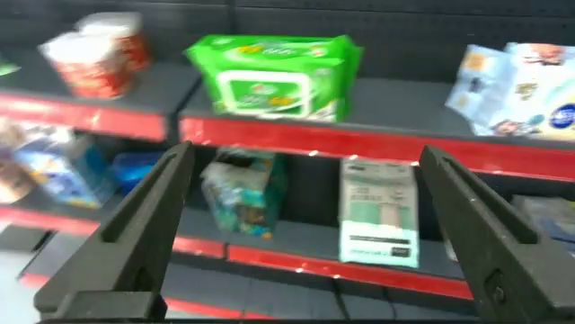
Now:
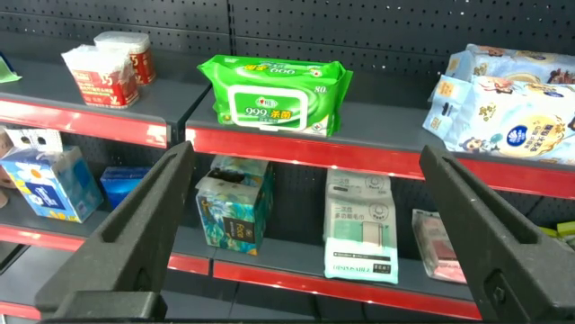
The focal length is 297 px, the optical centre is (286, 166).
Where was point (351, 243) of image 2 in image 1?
[368, 226]
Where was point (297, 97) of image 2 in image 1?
[297, 82]
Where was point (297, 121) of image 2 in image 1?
[299, 107]
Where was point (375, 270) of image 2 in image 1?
[393, 254]
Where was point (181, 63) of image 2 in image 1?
[179, 42]
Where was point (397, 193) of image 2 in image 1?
[420, 170]
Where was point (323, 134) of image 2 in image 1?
[330, 120]
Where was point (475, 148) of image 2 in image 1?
[509, 132]
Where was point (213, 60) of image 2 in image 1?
[204, 42]
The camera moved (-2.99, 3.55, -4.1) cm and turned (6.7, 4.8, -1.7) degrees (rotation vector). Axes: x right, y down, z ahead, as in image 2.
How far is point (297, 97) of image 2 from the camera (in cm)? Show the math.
In image 1: (297, 82)
Lens distortion: small
Without the rotation = (297, 82) rotated by (-6.7, -4.8, 1.7) degrees = (274, 118)
Disparity in x = 274 - 297 = -23 px
Pixels from centre = 274 - 286 = -12 px
Depth = (focal length * move right - pixels from centre * move ahead) / disparity = (297 * (-2.99) - (-12) * (-4.1)) / (-23) = (-888.03 - 49.2) / (-23) = -937.23 / (-23) = 40.7 cm
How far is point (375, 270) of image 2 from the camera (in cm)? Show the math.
In image 1: (393, 254)
Lens distortion: small
Without the rotation = (393, 254) rotated by (-6.7, -4.8, 1.7) degrees = (366, 293)
Disparity in y = 293 - 270 = 23 px
Pixels from centre = 293 - 166 = 127 px
Depth = (focal length * move down - pixels from centre * move ahead) / disparity = (297 * 3.55 - 127 * (-4.1)) / 23 = (1054.35 - (-520.7)) / 23 = 1575.05 / 23 = 68.5 cm
